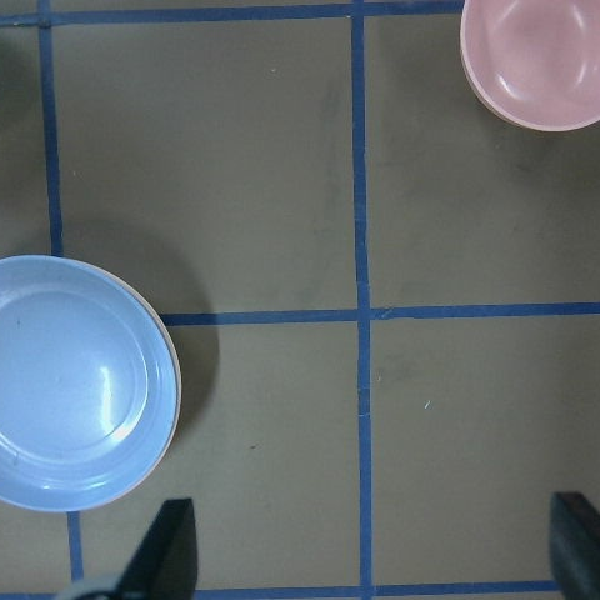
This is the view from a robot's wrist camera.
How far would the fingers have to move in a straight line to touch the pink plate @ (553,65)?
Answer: 41.0cm
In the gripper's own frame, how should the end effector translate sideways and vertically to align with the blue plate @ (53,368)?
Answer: left 23.5cm; down 3.2cm
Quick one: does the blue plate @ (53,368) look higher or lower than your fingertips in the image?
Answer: higher
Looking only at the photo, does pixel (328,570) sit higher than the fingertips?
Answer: no
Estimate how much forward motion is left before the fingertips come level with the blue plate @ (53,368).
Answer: 31.0cm
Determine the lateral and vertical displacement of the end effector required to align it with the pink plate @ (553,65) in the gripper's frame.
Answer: right 16.3cm; up 20.6cm
